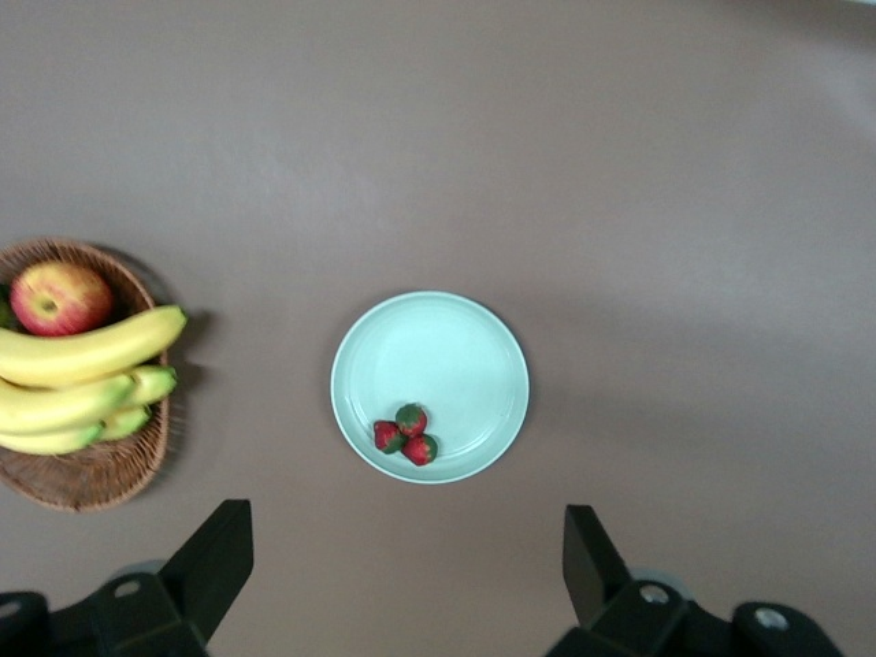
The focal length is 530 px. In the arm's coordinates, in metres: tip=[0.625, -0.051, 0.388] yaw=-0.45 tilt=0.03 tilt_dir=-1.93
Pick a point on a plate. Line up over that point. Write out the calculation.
Plate: at (452, 349)
Where the gripper would land: (431, 349)
Error right in the picture ~ 0.021 m
Error up in the picture ~ -0.001 m
Picture right, in the arm's axes = (cos(yaw), sin(yaw)) = (cos(-0.45), sin(-0.45)) = (0.900, -0.435)
Picture up, in the arm's axes = (-sin(yaw), cos(yaw)) = (0.435, 0.900)
Move = error right * picture right + error up * picture up = 0.021 * (0.900, -0.435) + (-0.001) * (0.435, 0.900) = (0.018, -0.010) m
Target = tip + move = (0.625, -0.051) + (0.018, -0.010) = (0.643, -0.061) m
Distance to move = sqrt(0.018**2 + (-0.010)**2) = 0.021 m
Lined up to begin with (within 0.02 m)? 0.021 >= 0.02, so no
